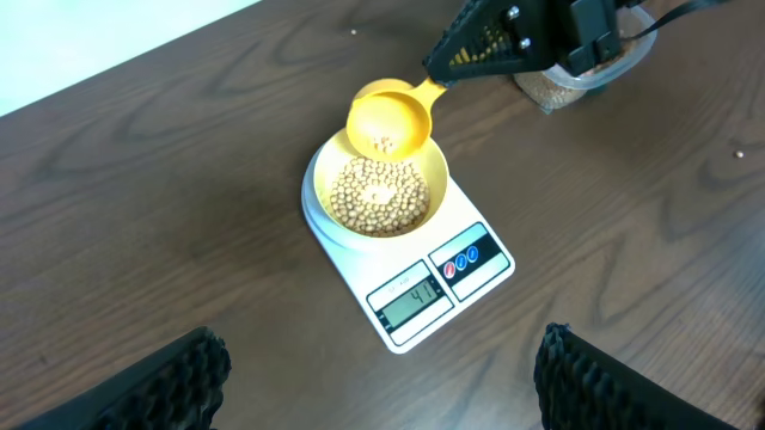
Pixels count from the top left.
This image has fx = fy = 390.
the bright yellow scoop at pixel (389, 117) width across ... 62 mm.
